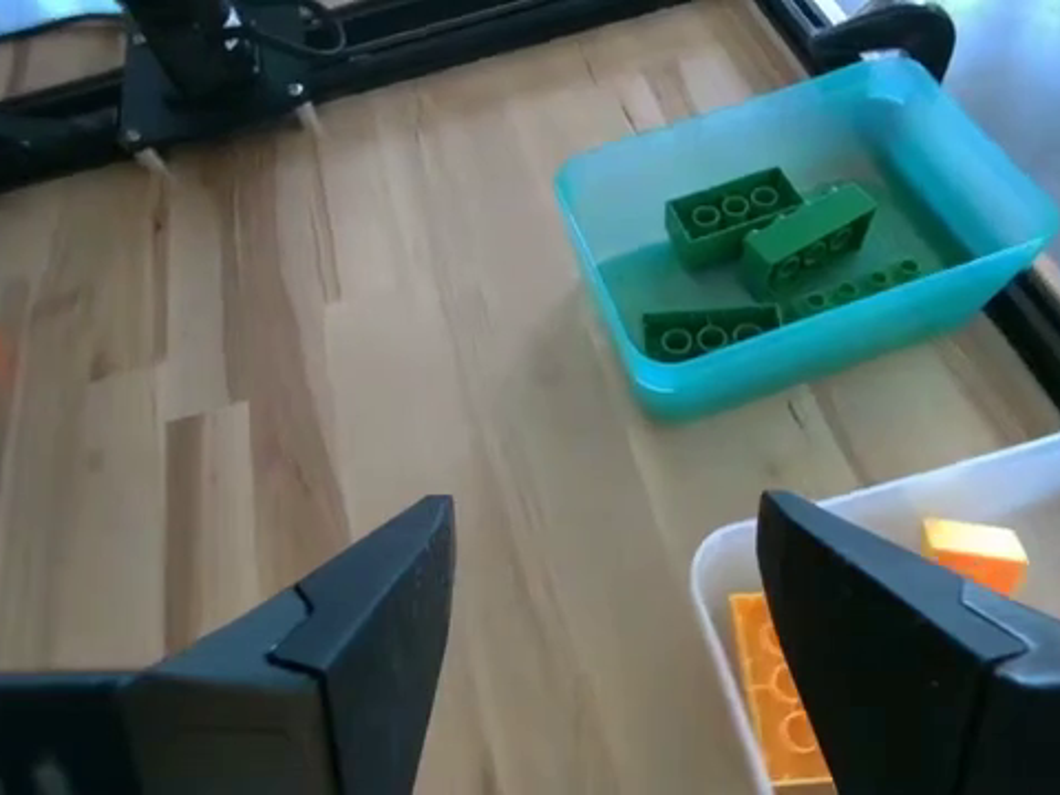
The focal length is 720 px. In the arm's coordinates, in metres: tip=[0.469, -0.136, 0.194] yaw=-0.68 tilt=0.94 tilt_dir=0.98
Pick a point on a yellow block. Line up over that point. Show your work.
Yellow block: pixel (977, 550)
Spot straight below the gripper: (634, 726)
Gap right in the image ≈ 0.128 m
Gap up in the image ≈ 0.050 m
Image right, in the arm's axes = (cos(yaw), sin(yaw)) = (cos(-0.68), sin(-0.68)) = (0.778, -0.629)
Image up, in the arm's axes = (-sin(yaw), cos(yaw)) = (0.629, 0.778)
Move = gap right × image right + gap up × image up = 0.128 × (0.778, -0.629) + 0.050 × (0.629, 0.778) = (0.131, -0.042) m
Goal = tip + move = (0.469, -0.136) + (0.131, -0.042) = (0.600, -0.178) m
Length of the move = √(0.131² + (-0.042)²) = 0.138 m
Lined up before the move (within 0.02 m)? 0.138 ≥ 0.02, so no
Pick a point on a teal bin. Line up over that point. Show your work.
Teal bin: pixel (864, 124)
Spot straight below the gripper: (634, 726)
Gap right in the image ≈ 0.142 m
Gap up in the image ≈ 0.286 m
Image right, in the arm's axes = (cos(yaw), sin(yaw)) = (cos(-0.68), sin(-0.68)) = (0.778, -0.629)
Image up, in the arm's axes = (-sin(yaw), cos(yaw)) = (0.629, 0.778)
Move = gap right × image right + gap up × image up = 0.142 × (0.778, -0.629) + 0.286 × (0.629, 0.778) = (0.290, 0.133) m
Goal = tip + move = (0.469, -0.136) + (0.290, 0.133) = (0.759, -0.003) m
Length of the move = √(0.290² + 0.133²) = 0.319 m
Lined up before the move (within 0.02 m)? 0.319 ≥ 0.02, so no
